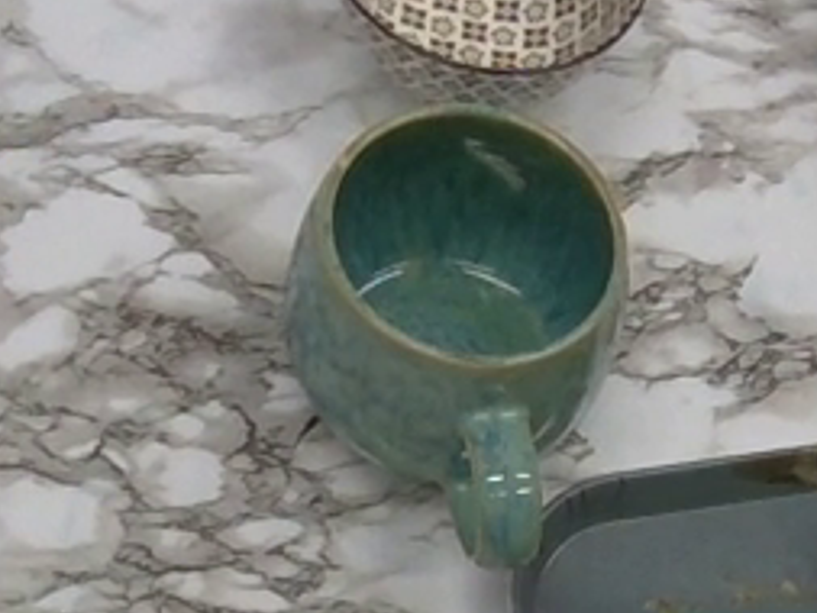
- Am I right that the dark teal handled mug is wider than 1.9 inches? (yes/no)
- yes
- Let me check the distance from the grey tray located at x=666, y=592 to the dark teal handled mug located at x=460, y=262. Reply in plain English.
- Straight-line distance, the grey tray located at x=666, y=592 to the dark teal handled mug located at x=460, y=262: 5.4 inches.
- How far from the camera would you say the grey tray is? Use a full sentence.
- From the lens, the grey tray is about 16.5 inches away.
